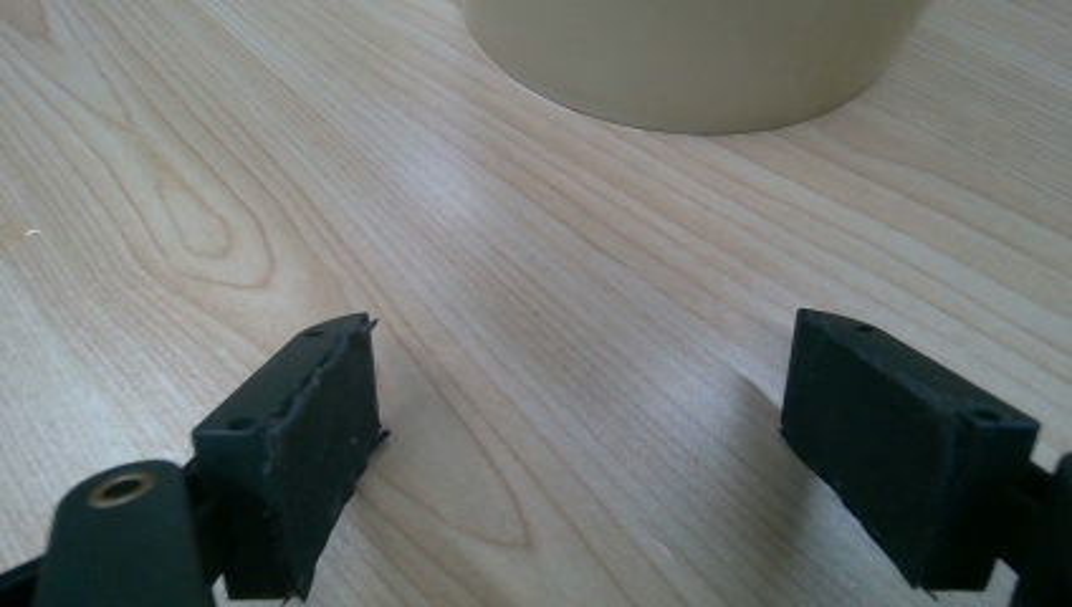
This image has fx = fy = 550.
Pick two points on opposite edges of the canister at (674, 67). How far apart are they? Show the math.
Physical span ≈ 10.1 cm
Edge pixels: (499, 67), (886, 67)
Span in the image = 886 - 499 = 387 px
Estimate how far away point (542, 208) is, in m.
0.127
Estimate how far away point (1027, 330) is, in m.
0.112
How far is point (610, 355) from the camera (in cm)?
10.9
